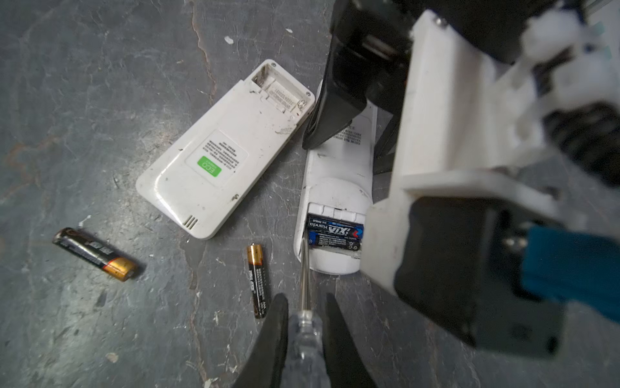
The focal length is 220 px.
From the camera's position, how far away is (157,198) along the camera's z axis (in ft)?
0.430

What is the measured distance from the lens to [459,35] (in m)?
0.077

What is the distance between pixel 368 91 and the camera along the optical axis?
0.099m

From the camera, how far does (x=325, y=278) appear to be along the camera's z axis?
16.3 cm

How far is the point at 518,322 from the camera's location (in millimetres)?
48

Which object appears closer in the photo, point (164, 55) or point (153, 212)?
point (153, 212)

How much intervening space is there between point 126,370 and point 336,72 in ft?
0.613

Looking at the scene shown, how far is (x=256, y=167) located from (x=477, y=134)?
0.122 metres

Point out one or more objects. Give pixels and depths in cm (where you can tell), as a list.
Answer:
- flat remote [218,151]: 14.8 cm
- clear-handled screwdriver [304,275]

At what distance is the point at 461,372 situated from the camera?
17.2cm

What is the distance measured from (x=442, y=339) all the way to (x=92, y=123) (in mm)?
300

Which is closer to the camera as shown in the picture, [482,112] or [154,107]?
[482,112]

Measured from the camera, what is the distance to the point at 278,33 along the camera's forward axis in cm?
20.8

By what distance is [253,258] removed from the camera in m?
0.145

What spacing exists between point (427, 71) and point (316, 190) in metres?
0.100

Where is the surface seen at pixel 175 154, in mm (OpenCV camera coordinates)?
(-83, -19, 140)

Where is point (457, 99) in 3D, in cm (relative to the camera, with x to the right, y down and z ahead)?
(5.1, -2.7, 7.3)

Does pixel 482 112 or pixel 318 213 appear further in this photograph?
pixel 318 213
